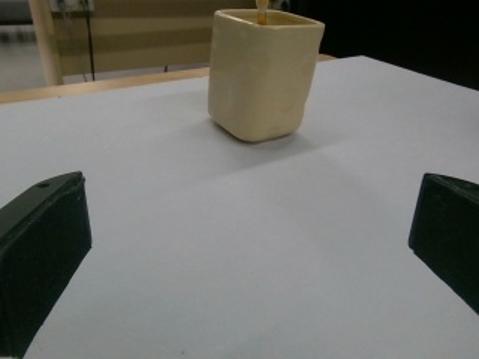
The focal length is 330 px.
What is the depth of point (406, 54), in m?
1.22
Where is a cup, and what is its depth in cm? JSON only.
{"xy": [262, 65], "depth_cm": 27.6}
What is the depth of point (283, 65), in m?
0.28
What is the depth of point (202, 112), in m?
0.39
